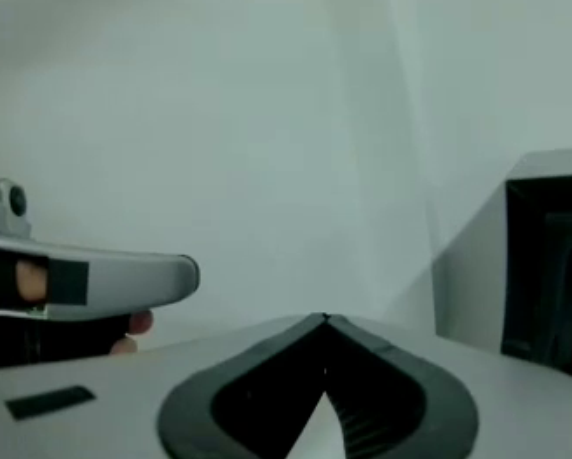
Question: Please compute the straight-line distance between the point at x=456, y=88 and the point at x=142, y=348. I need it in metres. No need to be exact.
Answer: roughly 0.65 m

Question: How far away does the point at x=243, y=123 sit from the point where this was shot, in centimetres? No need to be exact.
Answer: roughly 40 cm

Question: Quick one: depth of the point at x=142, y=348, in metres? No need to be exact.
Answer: roughly 0.34 m

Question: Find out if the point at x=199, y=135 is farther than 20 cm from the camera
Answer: yes

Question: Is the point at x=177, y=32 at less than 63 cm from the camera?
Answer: yes

